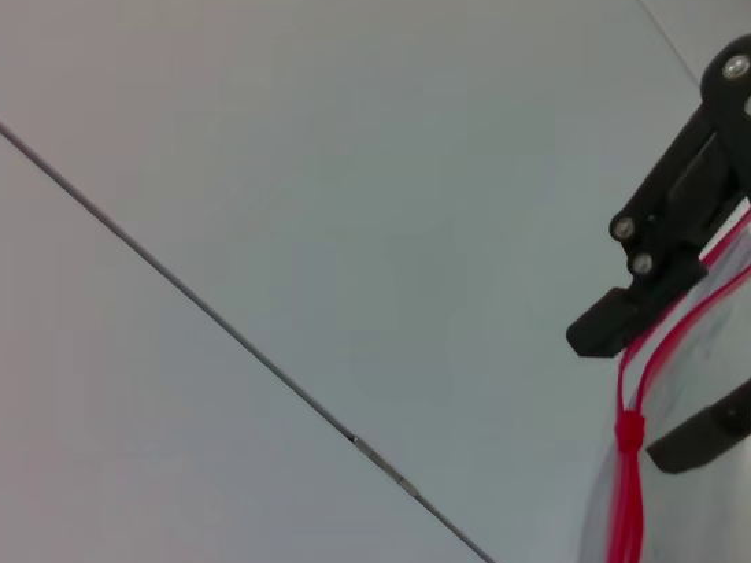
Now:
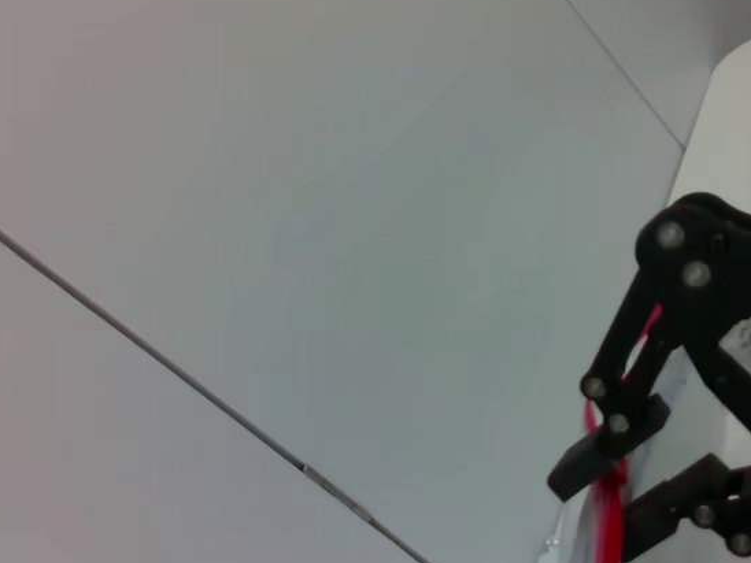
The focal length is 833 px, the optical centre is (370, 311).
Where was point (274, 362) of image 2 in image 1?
[329, 333]
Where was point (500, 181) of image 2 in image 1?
[558, 167]
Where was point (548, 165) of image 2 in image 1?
[606, 153]
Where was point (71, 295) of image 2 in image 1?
[139, 254]
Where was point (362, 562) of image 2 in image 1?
[406, 536]
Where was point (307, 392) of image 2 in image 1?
[360, 365]
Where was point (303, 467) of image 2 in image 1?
[353, 438]
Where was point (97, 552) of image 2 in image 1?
[153, 506]
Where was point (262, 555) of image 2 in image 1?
[310, 521]
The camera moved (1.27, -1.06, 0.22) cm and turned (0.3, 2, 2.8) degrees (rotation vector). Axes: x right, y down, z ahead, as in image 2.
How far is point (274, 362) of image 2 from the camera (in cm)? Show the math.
Same point in image 1: (329, 333)
Lens distortion: small
With the camera's turn undone = (329, 333) rotated by (-0.3, -2, -2.8) degrees = (301, 340)
Disparity in x = 301 - 274 = 27 px
Pixels from centre = 301 - 370 = -69 px
Depth = (focal length · move right - pixels from centre · move ahead) / disparity = (833 · 1.27 - (-69) · 0.22) / 27 = (1057.91 - (-15.18)) / 27 = 1073.09 / 27 = 39.7 cm
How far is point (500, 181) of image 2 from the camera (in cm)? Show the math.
Same point in image 1: (558, 167)
Lens distortion: small
With the camera's turn undone = (558, 167) rotated by (-0.3, -2, -2.8) degrees = (520, 164)
Disparity in x = 520 - 500 = 20 px
Pixels from centre = 520 - 370 = 150 px
Depth = (focal length · move right - pixels from centre · move ahead) / disparity = (833 · 1.27 - 150 · 0.22) / 20 = (1057.91 - 33) / 20 = 1024.91 / 20 = 51.2 cm
